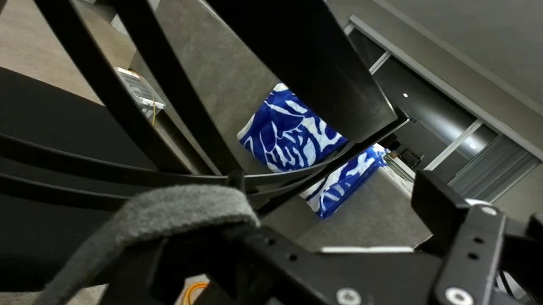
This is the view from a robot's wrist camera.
how far is it the spot at pixel (326,144) to the blue-and-white blanket seen at (293,131) -> 0.5 feet
Of the spot at pixel (326,144) and the spot at pixel (258,183), which lies nearer to the camera? -> The spot at pixel (258,183)
Checking: how far is the blue-and-white blanket seen at (293,131) from my camera right now? -> 4.7 feet
